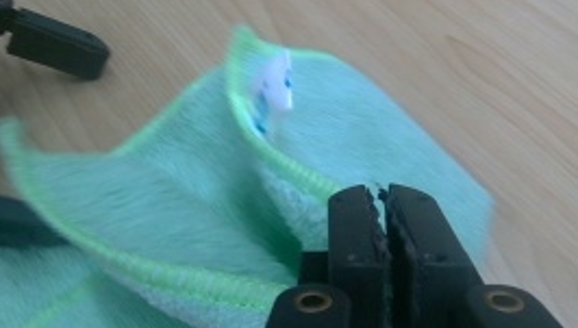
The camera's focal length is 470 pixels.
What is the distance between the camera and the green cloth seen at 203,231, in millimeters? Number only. 192
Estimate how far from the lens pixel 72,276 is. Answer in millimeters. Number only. 198
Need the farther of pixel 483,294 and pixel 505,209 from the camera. pixel 505,209
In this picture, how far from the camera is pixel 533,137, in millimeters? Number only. 199
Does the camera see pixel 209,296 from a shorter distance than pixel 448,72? Yes
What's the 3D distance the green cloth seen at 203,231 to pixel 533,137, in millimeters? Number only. 147
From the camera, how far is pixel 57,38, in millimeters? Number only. 235
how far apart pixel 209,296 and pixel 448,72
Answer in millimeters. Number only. 151
